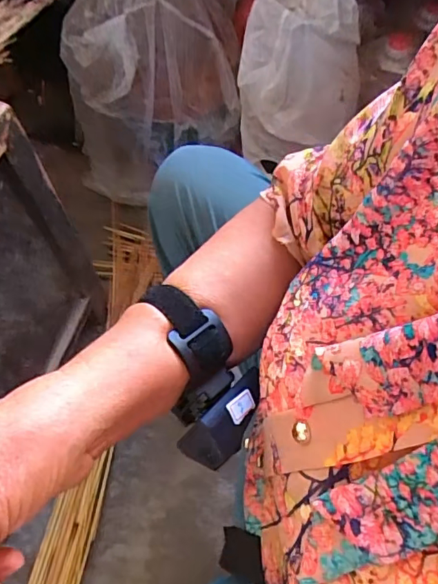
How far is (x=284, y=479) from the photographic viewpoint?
0.858 ft

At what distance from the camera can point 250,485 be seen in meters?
0.39

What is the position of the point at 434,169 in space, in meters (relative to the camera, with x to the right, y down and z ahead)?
(0.097, -0.055, 0.213)

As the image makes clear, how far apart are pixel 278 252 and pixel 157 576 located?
0.68m

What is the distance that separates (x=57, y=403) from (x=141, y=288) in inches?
31.23

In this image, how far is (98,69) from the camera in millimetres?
889

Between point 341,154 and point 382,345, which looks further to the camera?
point 341,154

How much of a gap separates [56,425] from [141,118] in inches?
35.23

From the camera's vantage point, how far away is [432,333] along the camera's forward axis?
18.5 centimetres

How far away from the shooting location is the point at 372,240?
0.816 ft

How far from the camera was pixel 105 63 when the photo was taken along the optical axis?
2.878ft

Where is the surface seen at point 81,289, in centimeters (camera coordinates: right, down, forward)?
(-25.1, -0.2, 94.9)

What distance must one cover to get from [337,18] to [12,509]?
86.3 centimetres

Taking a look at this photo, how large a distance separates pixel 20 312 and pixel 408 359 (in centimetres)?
68.0

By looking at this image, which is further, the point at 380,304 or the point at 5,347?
the point at 5,347

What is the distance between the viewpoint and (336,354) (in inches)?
8.95

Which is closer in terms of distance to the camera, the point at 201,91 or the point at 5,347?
the point at 5,347

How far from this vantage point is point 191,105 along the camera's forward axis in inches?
38.95

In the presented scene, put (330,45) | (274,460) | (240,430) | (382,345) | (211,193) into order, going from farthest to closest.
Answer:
1. (330,45)
2. (211,193)
3. (240,430)
4. (274,460)
5. (382,345)

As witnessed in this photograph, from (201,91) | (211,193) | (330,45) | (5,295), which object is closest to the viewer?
(211,193)

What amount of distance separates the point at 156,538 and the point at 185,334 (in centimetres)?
65.8

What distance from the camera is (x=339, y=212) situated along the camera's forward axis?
301mm

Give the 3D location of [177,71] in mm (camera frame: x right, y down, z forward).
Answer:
(-73, -407, 945)
